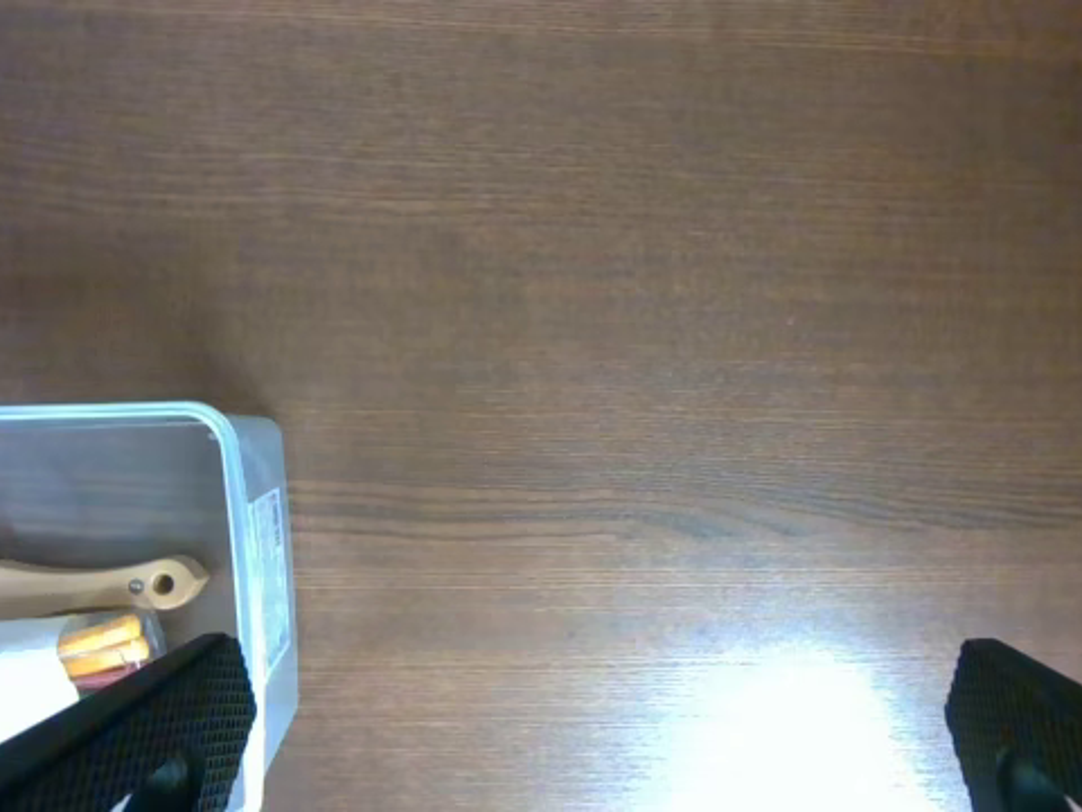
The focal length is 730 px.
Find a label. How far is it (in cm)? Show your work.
Position in the image: (267, 540)
Opposite edges: (264, 495), (275, 666)
Apparent size = √((275 − 264)² + (666 − 495)²) = 171 px
Physical size ≈ 8.0 cm
Distance = focal length × physical size ÷ apparent size = 730 × 8.0 ÷ 171 = 34.2 cm
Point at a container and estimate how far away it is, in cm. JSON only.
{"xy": [116, 483], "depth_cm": 37.9}
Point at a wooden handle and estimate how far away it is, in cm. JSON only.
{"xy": [1, 589], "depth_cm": 35.7}
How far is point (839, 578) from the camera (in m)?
0.425
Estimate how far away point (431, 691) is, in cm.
40.1
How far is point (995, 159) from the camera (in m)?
0.426
